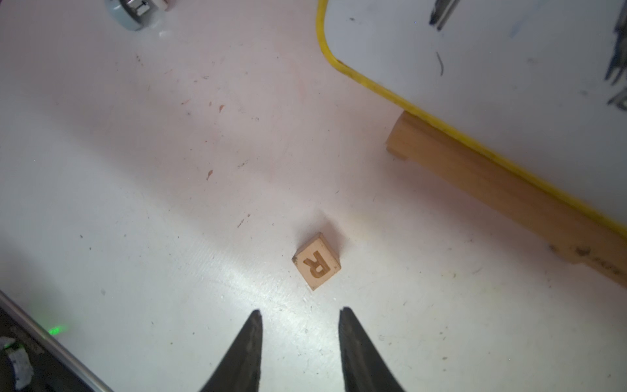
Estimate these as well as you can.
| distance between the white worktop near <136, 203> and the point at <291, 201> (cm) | 16.5 |
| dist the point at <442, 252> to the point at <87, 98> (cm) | 39.3 |
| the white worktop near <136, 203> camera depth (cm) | 23.0 |
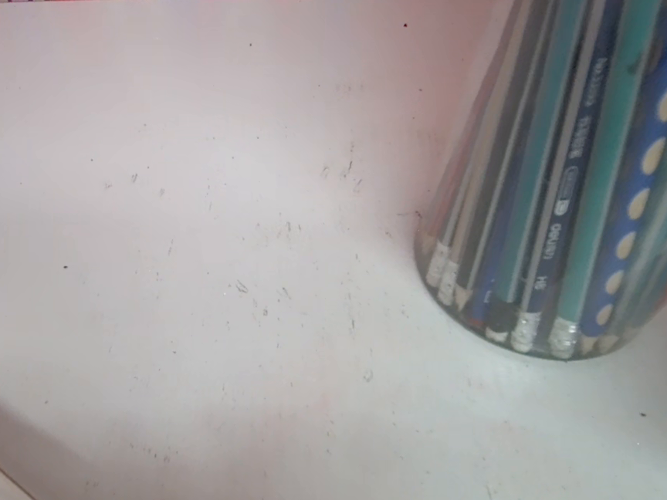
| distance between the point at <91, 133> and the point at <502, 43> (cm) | 19.9 |
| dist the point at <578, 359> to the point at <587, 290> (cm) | 3.4 |
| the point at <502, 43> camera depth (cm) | 16.5 |
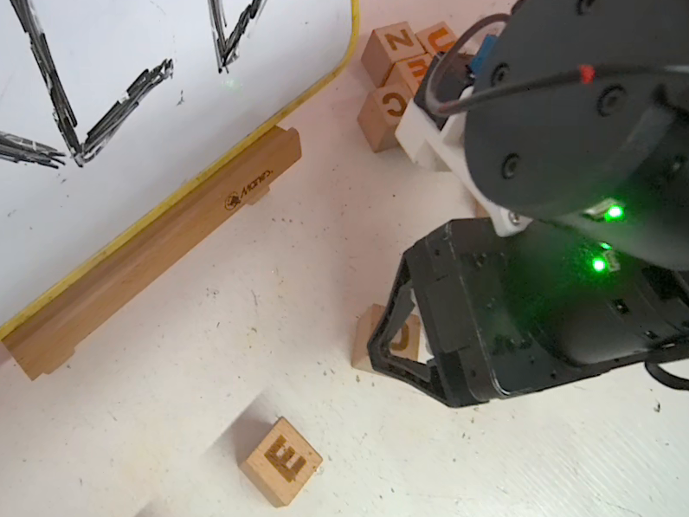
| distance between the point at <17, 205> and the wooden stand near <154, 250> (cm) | 7.4 |
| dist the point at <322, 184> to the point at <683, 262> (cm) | 25.4 |
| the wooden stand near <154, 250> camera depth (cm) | 29.0 |
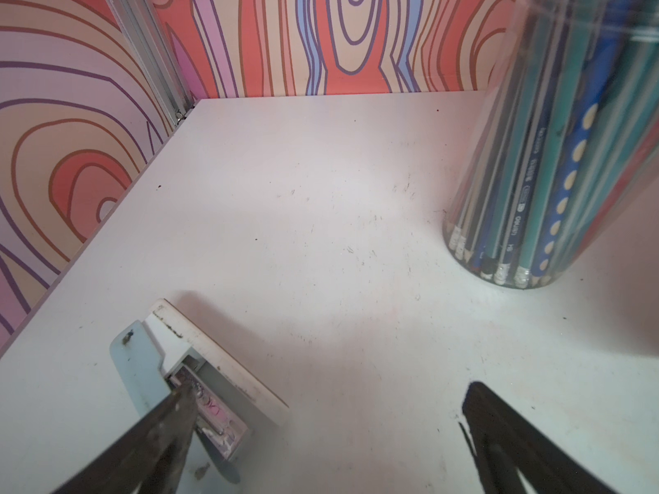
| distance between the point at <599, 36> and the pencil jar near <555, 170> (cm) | 5.0 |
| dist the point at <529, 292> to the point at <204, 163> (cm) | 30.7 |
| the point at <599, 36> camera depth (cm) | 9.2 |
